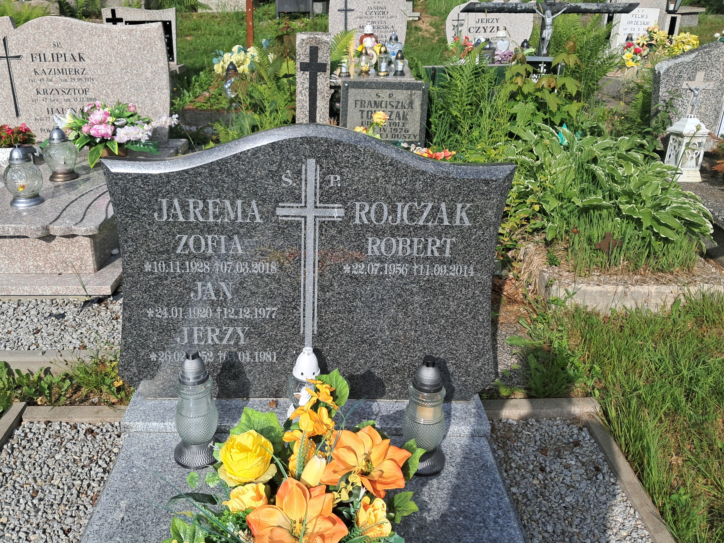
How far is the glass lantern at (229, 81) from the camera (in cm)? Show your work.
Edges: (233, 63), (228, 99)
Physical size ≈ 26.7 cm
Apparent size = √((233 - 228)² + (99 - 63)²) = 36 px
Focal length ≈ 640 px
Distance from the camera = focal length × physical size / apparent size = 640 × 26.7 / 36 = 474.7 cm
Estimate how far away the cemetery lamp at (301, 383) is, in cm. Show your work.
Edges: (313, 353), (287, 415)
Physical size ≈ 19.4 cm
Apparent size = √((313 - 287)² + (415 - 353)²) = 67 px
Distance from the camera = focal length × physical size / apparent size = 640 × 19.4 / 67 = 185.3 cm
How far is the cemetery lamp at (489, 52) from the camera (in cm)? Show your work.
Edges: (490, 39), (487, 64)
Physical size ≈ 22.8 cm
Apparent size = √((490 - 487)² + (64 - 39)²) = 25 px
Distance from the camera = focal length × physical size / apparent size = 640 × 22.8 / 25 = 583.7 cm
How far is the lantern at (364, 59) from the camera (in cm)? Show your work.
Edges: (365, 45), (361, 77)
Physical size ≈ 25.1 cm
Apparent size = √((365 - 361)² + (77 - 45)²) = 32 px
Distance from the camera = focal length × physical size / apparent size = 640 × 25.1 / 32 = 502.0 cm
